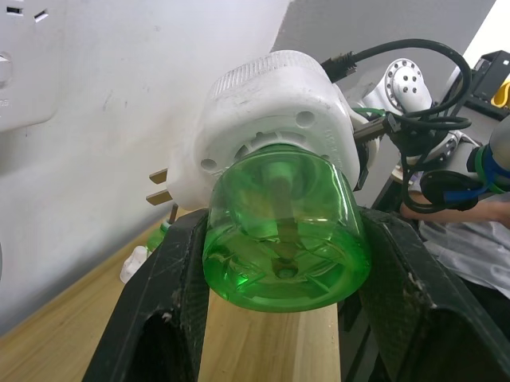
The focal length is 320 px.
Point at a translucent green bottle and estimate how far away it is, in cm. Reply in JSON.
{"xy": [285, 248], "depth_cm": 7.4}
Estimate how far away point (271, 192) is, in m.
0.078
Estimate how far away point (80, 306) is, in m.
0.277
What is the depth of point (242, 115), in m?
0.093
